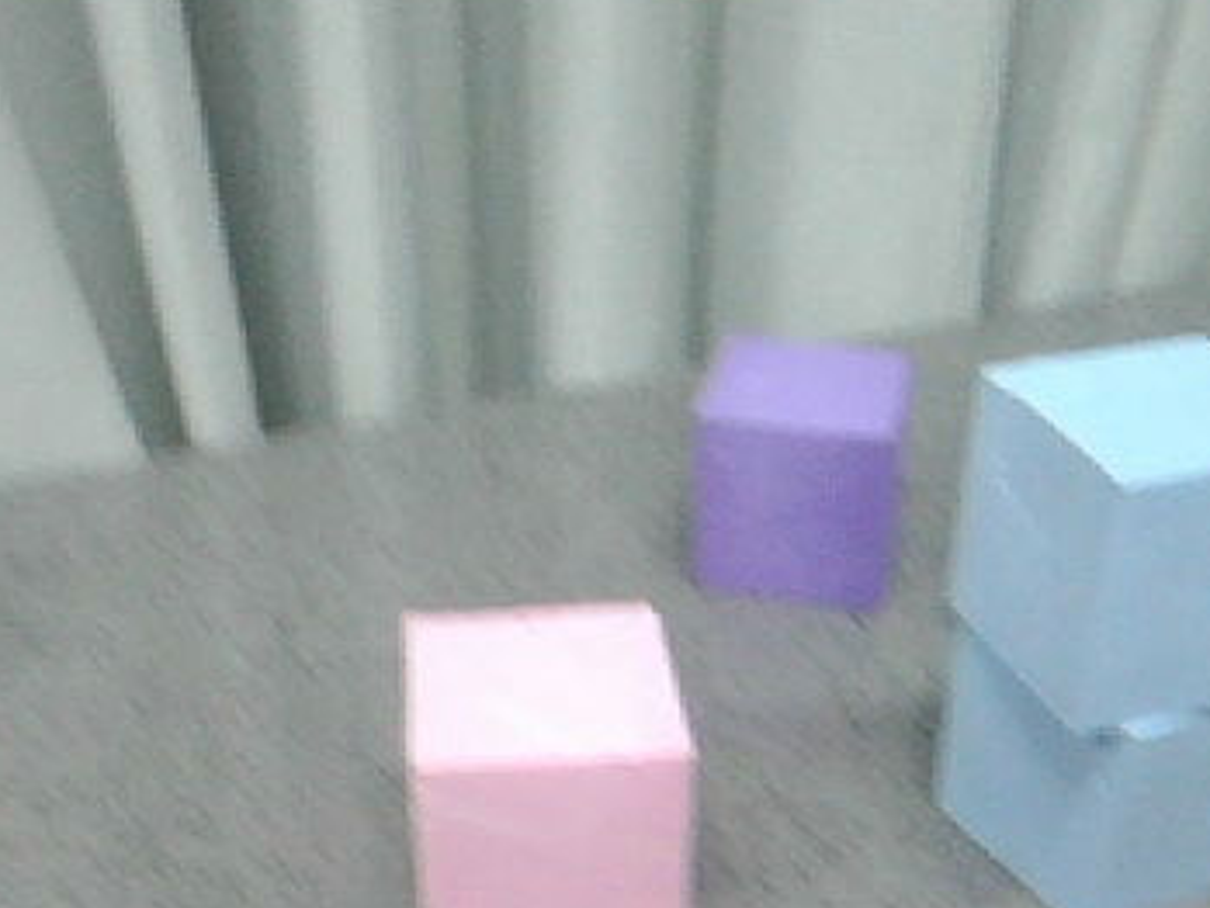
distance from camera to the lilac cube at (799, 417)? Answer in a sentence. The lilac cube at (799, 417) lies at roughly 50.6 centimetres from the camera.
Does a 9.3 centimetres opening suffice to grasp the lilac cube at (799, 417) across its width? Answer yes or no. Yes.
